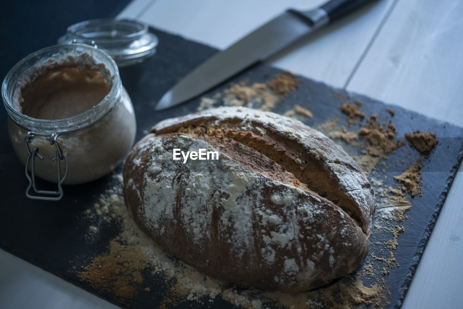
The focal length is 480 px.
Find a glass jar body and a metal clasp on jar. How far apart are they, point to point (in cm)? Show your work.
Glass jar body: pixel (72, 133), depth: about 43.5 cm
Metal clasp on jar: pixel (32, 160), depth: about 42.4 cm
Difference across the image: about 4.1 cm
Depth difference = 43.5 - 42.4 = 1.1 cm
Total distance = sqrt(difference across the image^2 + depth difference^2) = sqrt(4.1^2 + 1.1^2) = 4.2 cm
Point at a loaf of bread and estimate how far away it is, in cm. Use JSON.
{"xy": [251, 199], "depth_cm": 39.8}
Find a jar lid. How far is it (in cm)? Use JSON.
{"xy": [114, 39], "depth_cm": 55.9}
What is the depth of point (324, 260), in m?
0.391
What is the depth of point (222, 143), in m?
0.434
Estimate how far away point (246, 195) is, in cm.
39.9
